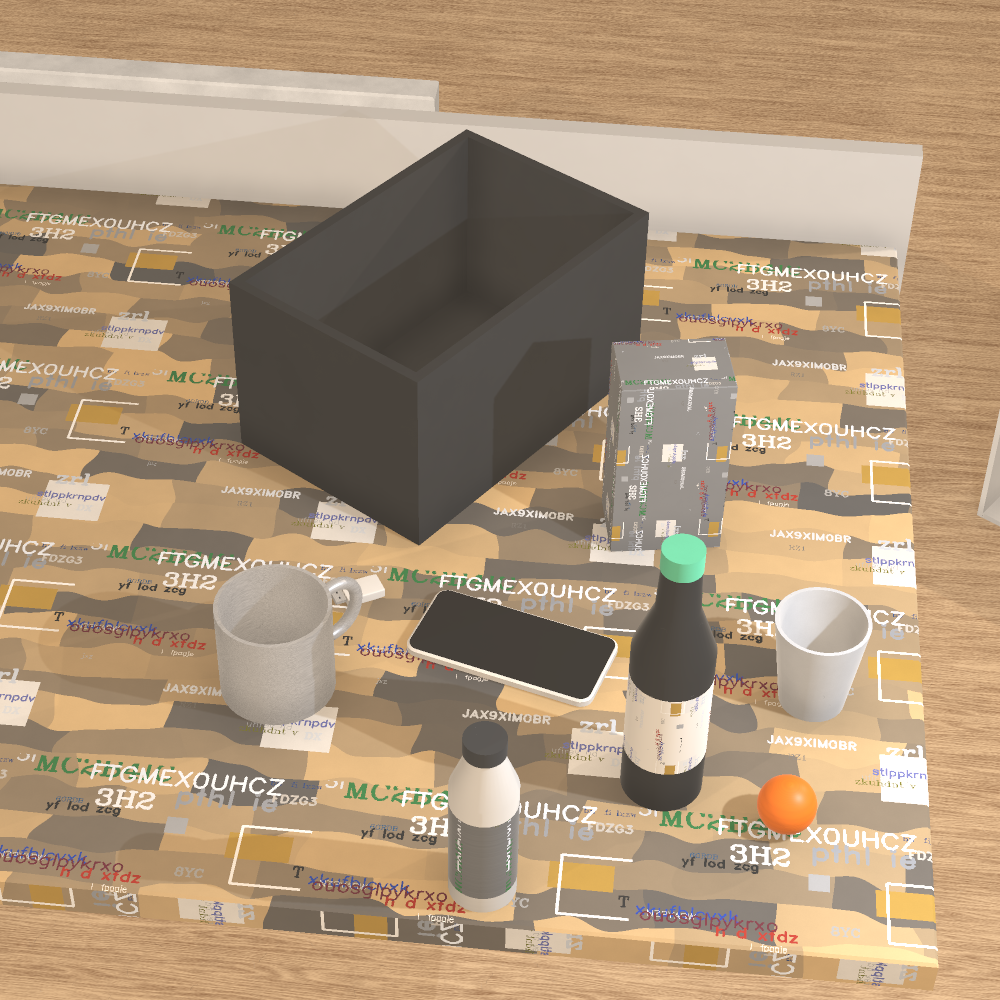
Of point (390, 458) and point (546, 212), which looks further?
point (546, 212)

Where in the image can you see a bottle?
[670, 685]

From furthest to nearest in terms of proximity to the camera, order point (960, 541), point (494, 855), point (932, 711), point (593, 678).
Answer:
point (960, 541) > point (932, 711) > point (593, 678) > point (494, 855)

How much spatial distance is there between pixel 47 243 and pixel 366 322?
1.191ft

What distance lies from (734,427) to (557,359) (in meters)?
0.180

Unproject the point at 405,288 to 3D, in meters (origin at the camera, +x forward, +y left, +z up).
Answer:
(1.973, 0.084, 0.189)

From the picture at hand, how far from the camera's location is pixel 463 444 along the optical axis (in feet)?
5.858

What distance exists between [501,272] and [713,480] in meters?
0.362

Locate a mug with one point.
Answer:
[279,618]

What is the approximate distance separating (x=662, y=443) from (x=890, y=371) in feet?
1.142

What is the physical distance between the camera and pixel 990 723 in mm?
2825

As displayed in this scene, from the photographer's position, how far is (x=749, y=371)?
197.9 cm

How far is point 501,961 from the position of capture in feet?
8.320

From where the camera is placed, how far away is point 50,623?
1727 millimetres

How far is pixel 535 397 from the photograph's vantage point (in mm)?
1847

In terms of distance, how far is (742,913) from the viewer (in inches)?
60.16

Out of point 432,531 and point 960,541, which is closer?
point 432,531

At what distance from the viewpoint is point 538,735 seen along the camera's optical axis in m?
1.648

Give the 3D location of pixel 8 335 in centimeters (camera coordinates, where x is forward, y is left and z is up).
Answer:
(199.9, 44.5, 14.9)
